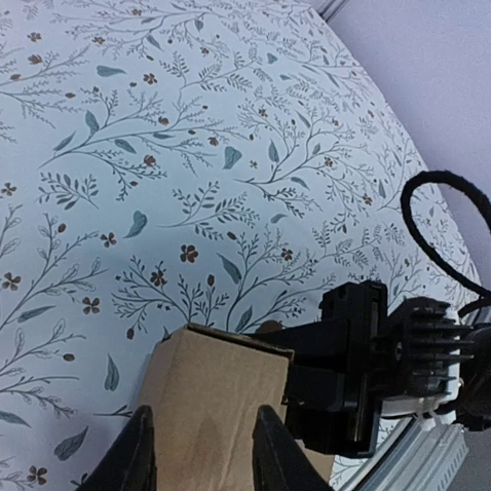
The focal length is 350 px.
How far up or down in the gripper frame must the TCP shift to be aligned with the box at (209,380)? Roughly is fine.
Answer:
The up/down move of the end effector in its own frame that lines it up with the box at (209,380) is 2 cm down.
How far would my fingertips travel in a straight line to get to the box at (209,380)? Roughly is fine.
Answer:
Right now, the box is 4 cm from the gripper tips.
